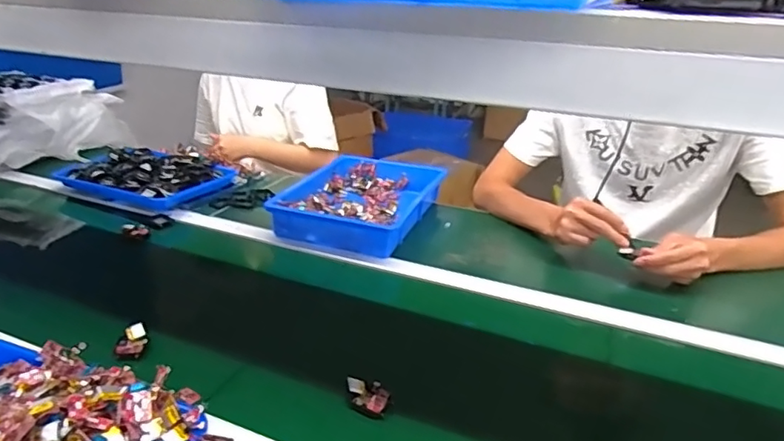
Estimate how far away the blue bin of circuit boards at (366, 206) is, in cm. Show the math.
Opposite edges: (265, 201), (417, 223)
Physical size ≈ 30.5 cm
Size in pixels = √((417 − 265)² + (223 − 201)²) = 154 px
Focal length ≈ 560 px
Depth = focal length × physical size ÷ size in pixels = 560 × 30.5 ÷ 154 = 110.9 cm
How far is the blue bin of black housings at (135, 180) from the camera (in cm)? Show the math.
Opposite edges: (58, 170), (228, 188)
Physical size ≈ 35.5 cm
Size in pixels = √((228 − 58)² + (188 − 170)²) = 171 px
Depth = focal length × physical size ÷ size in pixels = 560 × 35.5 ÷ 171 = 116.3 cm
